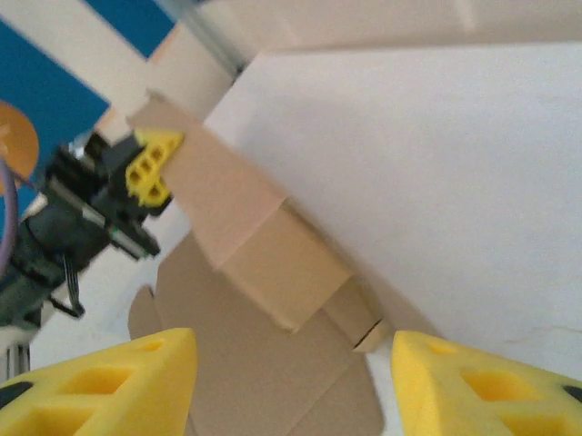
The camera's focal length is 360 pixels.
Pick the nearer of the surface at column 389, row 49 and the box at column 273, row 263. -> The nearer one is the box at column 273, row 263.
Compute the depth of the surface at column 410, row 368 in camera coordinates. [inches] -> Roughly 3 inches.
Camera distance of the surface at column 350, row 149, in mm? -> That's 406 millimeters.
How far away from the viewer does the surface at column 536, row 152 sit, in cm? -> Close to 28 centimeters.
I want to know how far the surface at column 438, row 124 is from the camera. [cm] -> Estimated at 35 centimeters.
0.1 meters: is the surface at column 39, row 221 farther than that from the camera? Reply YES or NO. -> YES
